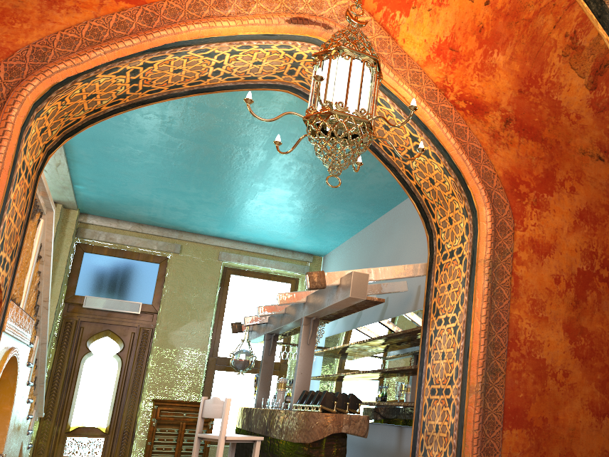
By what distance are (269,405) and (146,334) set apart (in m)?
4.55

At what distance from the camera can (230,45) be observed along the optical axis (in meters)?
5.48

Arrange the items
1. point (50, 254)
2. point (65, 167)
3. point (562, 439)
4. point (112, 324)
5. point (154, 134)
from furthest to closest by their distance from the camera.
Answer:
point (112, 324), point (65, 167), point (154, 134), point (50, 254), point (562, 439)

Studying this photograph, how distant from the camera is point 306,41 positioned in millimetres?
5596

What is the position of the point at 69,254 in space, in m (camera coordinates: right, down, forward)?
(-3.95, 0.50, 11.94)

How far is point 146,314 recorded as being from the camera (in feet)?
40.6

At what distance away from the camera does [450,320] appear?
18.6ft

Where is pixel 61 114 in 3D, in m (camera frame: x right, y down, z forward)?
(-1.81, -0.85, 5.38)

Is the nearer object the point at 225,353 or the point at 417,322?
the point at 417,322

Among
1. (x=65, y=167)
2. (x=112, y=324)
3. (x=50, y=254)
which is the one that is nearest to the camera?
(x=50, y=254)

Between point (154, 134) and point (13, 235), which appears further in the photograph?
point (154, 134)

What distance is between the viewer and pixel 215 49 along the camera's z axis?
5.49m

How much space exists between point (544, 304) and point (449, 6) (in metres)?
2.90

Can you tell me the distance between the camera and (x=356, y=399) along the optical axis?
646cm

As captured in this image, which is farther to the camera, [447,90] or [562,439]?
[447,90]

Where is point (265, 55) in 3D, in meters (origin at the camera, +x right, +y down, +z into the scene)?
(-0.34, -1.52, 5.78)

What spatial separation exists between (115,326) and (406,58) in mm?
8556

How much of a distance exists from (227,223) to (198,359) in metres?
2.66

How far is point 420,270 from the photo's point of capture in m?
6.55

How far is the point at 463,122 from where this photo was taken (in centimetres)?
565

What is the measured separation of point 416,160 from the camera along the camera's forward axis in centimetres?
610

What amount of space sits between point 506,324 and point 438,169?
1.67m

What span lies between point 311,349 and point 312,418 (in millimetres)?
1419
